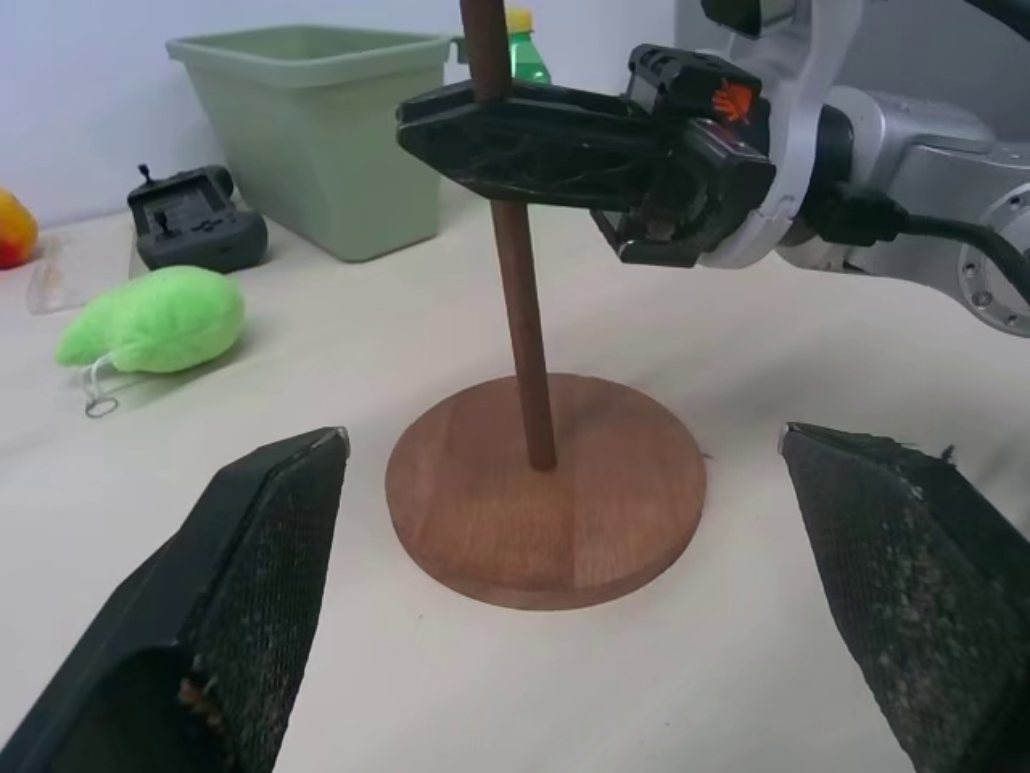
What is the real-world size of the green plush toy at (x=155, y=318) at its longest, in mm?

My estimate is 94 millimeters.

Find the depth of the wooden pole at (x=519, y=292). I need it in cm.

I'd estimate 21.5 centimeters.

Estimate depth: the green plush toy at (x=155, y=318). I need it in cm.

The camera is 34.5 centimeters from the green plush toy at (x=155, y=318).

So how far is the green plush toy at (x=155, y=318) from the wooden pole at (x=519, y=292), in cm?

Around 23.7 centimeters.

